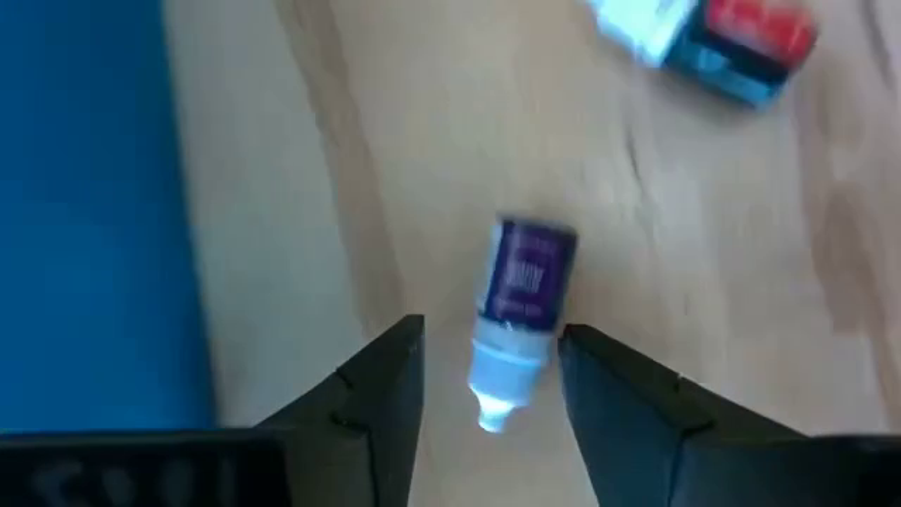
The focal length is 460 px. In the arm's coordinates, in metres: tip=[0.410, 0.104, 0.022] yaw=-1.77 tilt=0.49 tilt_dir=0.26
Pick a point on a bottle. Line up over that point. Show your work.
Bottle: pixel (532, 244)
Spot straight below the gripper: (496, 337)
Offset right in the image ≈ 0.009 m
Offset up in the image ≈ 0.021 m
Image right, in the arm's axes = (cos(yaw), sin(yaw)) = (cos(-1.77), sin(-1.77)) = (-0.198, -0.980)
Image up, in the arm's axes = (-sin(yaw), cos(yaw)) = (0.980, -0.198)
Move = offset right × image right + offset up × image up = 0.009 × (-0.198, -0.980) + 0.021 × (0.980, -0.198) = (0.019, -0.013) m
Goal = tip + move = (0.410, 0.104) + (0.019, -0.013) = (0.429, 0.091) m
Length of the move = √(0.019² + (-0.013)²) = 0.023 m
Lined up already (within 0.02 m)? 0.023 ≥ 0.02, so no
